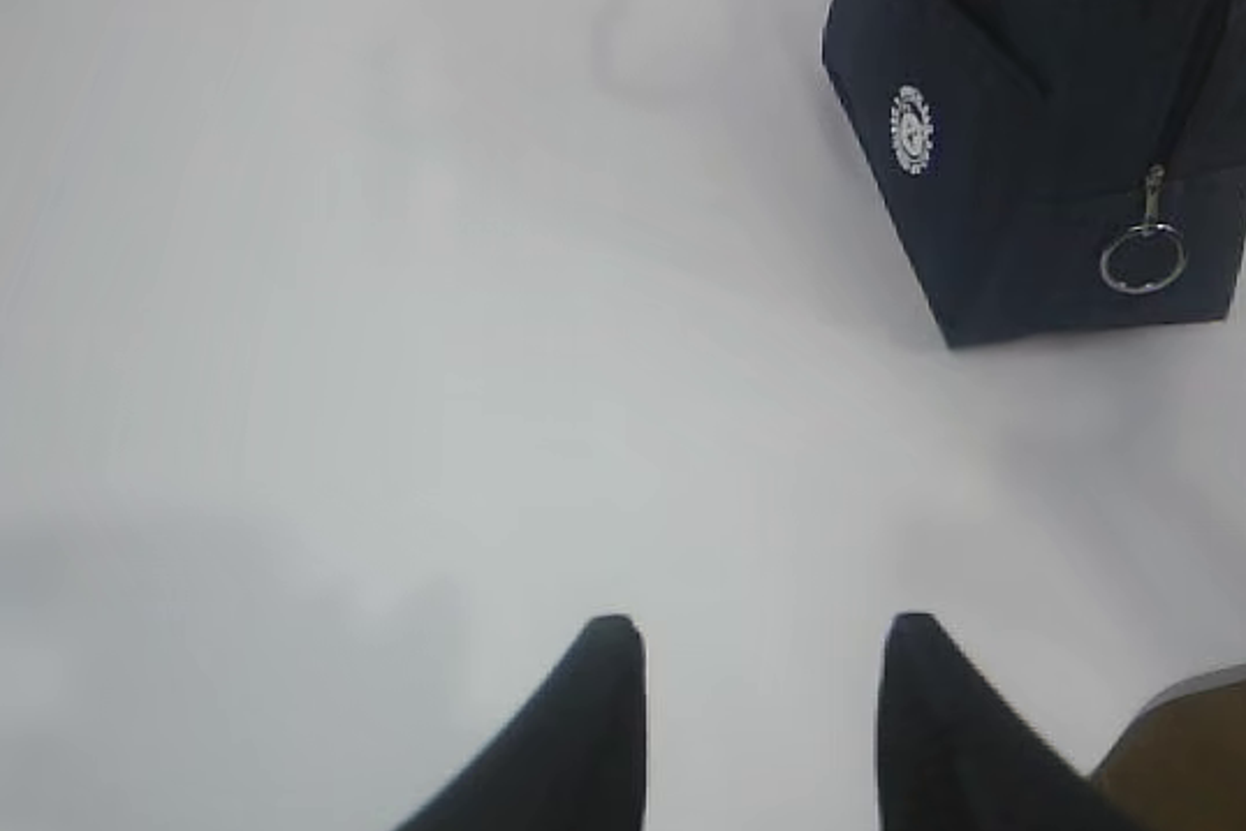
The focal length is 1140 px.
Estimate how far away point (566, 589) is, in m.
0.361
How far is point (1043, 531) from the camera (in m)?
0.377
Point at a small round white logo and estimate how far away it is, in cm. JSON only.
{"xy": [915, 133], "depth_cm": 40.7}
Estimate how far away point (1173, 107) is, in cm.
34.5
